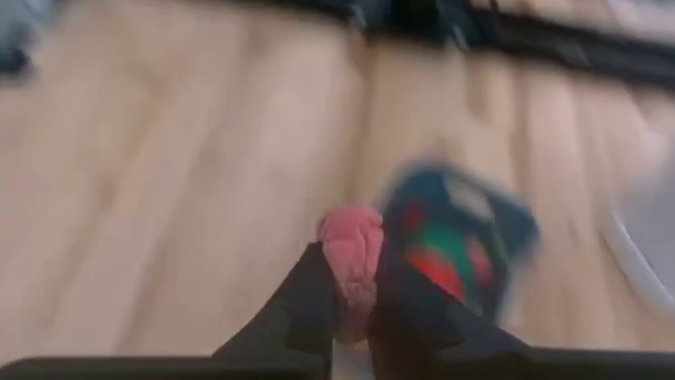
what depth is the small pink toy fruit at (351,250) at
The small pink toy fruit at (351,250) sits about 3.8 in away.

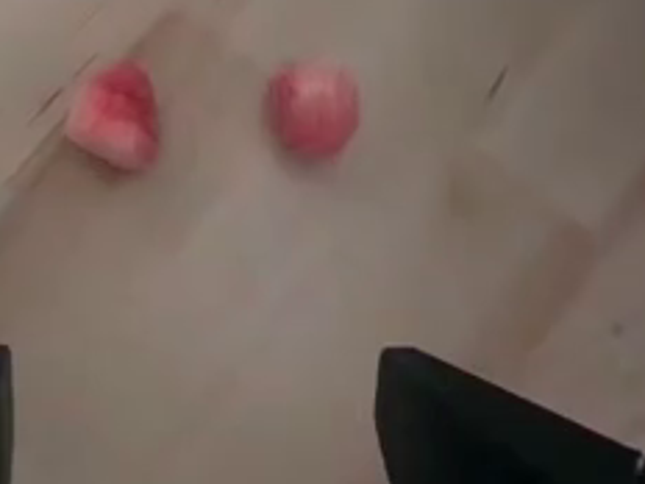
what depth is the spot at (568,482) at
The spot at (568,482) sits about 3.0 in away.

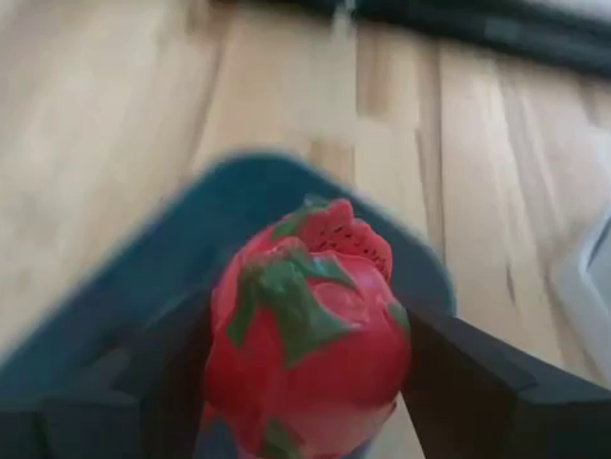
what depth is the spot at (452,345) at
The spot at (452,345) sits about 3.1 in away.

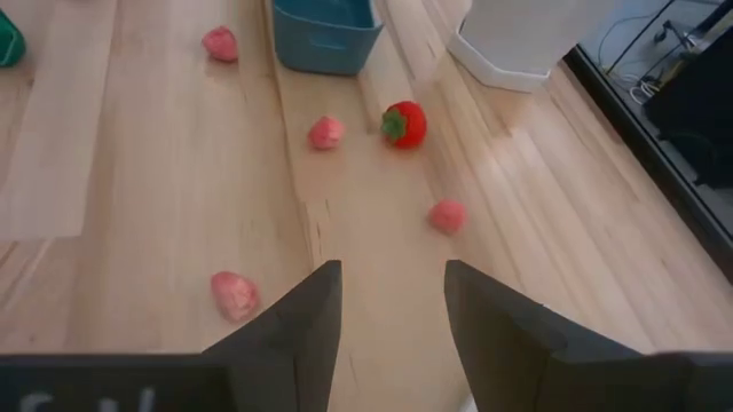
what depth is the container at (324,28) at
The container at (324,28) sits about 12.2 in away.

